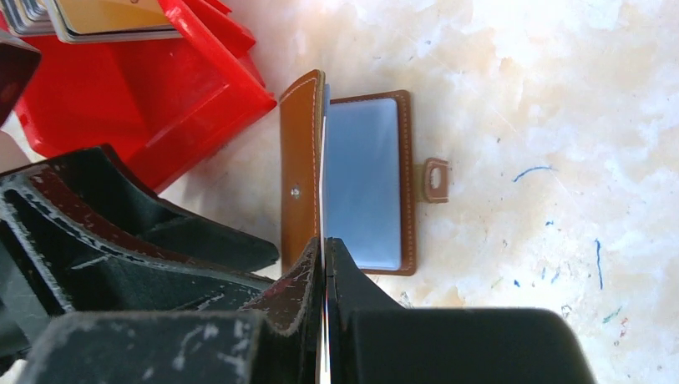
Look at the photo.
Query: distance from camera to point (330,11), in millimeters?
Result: Approximately 219 millimeters.
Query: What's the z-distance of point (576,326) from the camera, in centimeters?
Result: Approximately 18 centimeters.
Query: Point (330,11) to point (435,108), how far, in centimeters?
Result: Approximately 9 centimeters.
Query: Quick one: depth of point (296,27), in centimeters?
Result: Approximately 23 centimeters.
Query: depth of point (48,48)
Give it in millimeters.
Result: Approximately 226 millimeters.
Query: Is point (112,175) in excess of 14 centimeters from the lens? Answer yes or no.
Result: Yes.
